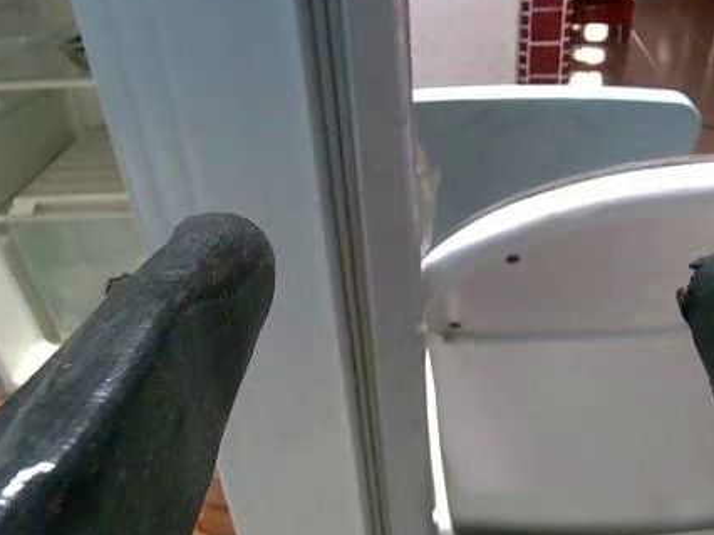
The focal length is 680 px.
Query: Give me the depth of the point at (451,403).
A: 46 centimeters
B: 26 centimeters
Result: A
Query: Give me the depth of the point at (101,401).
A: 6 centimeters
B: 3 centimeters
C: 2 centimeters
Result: A
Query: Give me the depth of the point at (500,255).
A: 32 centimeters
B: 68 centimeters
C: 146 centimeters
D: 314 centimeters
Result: A
